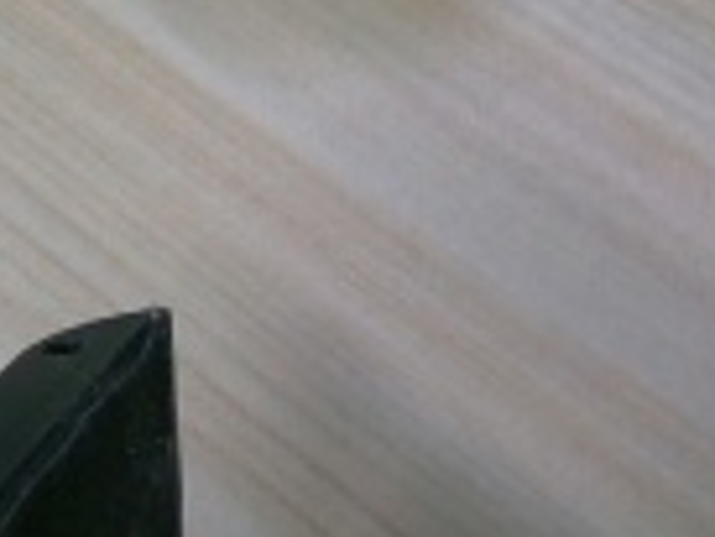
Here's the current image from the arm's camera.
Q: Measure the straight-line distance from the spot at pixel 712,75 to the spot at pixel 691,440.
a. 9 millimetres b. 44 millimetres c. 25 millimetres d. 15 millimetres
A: b
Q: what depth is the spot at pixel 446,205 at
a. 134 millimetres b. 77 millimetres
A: a
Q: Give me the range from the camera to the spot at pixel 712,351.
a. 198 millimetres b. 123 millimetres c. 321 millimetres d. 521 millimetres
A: b
